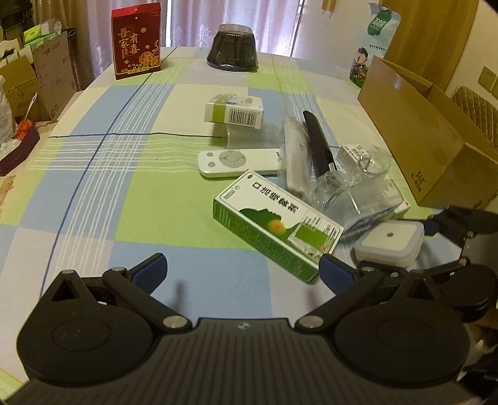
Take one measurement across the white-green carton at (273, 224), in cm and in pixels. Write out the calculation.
Actual size ≈ 6.1 cm
Opposite edges: (257, 250), (292, 195)
Apparent size = sqrt((292 - 257)^2 + (250 - 195)^2) = 65 px
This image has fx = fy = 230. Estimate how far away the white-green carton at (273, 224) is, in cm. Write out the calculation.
Depth = focal length * actual size / apparent size = 230 * 6.1 / 65 = 21.6 cm
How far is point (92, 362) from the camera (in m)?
0.036
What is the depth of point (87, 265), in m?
0.174
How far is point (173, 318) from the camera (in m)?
0.061
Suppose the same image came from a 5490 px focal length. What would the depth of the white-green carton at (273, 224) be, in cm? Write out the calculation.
Depth = focal length * actual size / apparent size = 5490 * 6.1 / 65 = 515.2 cm
